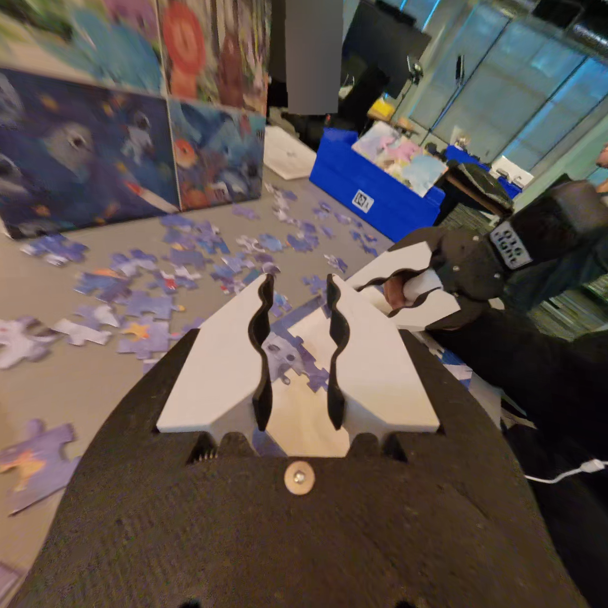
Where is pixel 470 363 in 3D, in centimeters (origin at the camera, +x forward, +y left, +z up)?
(35.5, -23.2, -8.3)

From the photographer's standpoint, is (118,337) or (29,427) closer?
(29,427)

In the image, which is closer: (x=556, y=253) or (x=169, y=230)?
(x=556, y=253)

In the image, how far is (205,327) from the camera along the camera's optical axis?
0.310ft

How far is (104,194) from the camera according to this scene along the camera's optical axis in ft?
0.77

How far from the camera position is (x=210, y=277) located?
26.3cm

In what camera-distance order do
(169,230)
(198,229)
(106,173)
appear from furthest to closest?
(198,229)
(169,230)
(106,173)

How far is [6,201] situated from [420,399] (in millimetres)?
293

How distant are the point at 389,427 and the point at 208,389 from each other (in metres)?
0.05

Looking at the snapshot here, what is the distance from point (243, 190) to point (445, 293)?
1.018 feet

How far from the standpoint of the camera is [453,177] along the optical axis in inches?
57.08

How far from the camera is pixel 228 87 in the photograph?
0.30m

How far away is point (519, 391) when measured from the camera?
33.6 cm

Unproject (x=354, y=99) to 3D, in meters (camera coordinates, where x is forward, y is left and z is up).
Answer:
(1.911, -0.381, 1.529)

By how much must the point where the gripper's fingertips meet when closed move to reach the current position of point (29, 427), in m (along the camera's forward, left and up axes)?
(-0.016, 0.148, -0.081)

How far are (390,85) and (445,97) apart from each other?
1327 millimetres

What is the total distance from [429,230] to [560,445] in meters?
0.29

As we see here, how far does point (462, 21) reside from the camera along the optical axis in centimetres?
421.8

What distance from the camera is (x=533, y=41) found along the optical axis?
3947 millimetres

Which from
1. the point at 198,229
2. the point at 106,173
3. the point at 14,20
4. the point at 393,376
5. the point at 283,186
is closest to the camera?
the point at 393,376

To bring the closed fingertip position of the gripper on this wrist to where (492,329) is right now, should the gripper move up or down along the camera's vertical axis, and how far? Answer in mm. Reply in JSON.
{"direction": "down", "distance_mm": 47}

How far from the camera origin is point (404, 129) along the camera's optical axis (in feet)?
13.24

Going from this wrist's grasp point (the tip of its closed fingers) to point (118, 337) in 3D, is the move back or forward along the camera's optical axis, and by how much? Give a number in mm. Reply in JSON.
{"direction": "forward", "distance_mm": 34}

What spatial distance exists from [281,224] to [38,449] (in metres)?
0.35

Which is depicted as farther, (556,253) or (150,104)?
(150,104)

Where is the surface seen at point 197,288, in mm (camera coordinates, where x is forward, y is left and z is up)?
(246, 103, 15)

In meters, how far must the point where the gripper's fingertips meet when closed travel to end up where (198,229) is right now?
0.21
